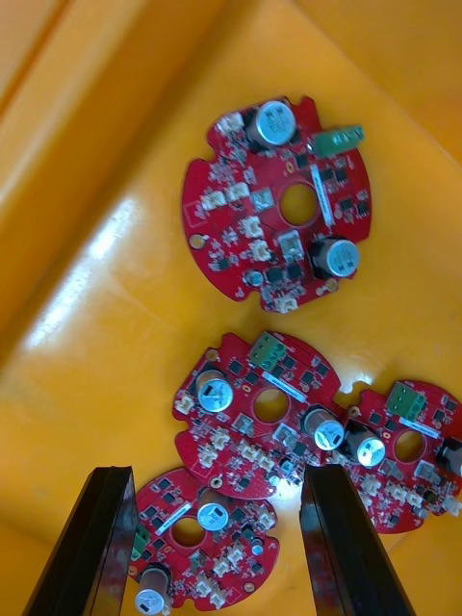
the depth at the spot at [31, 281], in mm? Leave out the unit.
168
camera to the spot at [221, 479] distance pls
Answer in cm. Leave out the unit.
19.8
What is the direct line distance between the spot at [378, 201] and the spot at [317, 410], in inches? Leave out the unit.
4.3
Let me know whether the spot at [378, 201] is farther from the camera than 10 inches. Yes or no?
no
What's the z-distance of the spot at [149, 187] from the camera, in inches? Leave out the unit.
6.8
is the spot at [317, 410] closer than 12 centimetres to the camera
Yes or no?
no
